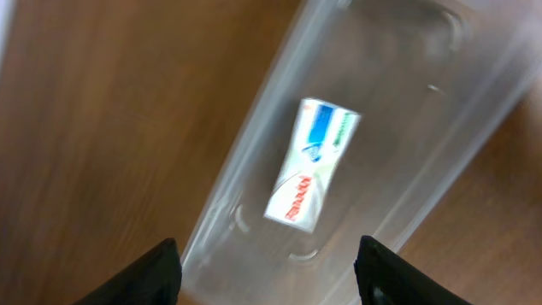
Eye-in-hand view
**Question:** I want the one farther from the camera, point (x=228, y=23) or point (x=103, y=120).
A. point (x=228, y=23) B. point (x=103, y=120)
**Answer:** B

**Question:** What distance is point (x=212, y=23) from the camera at?
A. 0.274 m B. 0.174 m C. 0.430 m D. 0.676 m
**Answer:** A

**Question:** Quick check: how far is point (x=368, y=169) from point (x=228, y=23)?
A. 0.097 m B. 0.200 m C. 0.415 m
**Answer:** B

**Question:** dist point (x=212, y=23) to point (x=103, y=120)?
A. 0.097 m B. 0.175 m
**Answer:** B

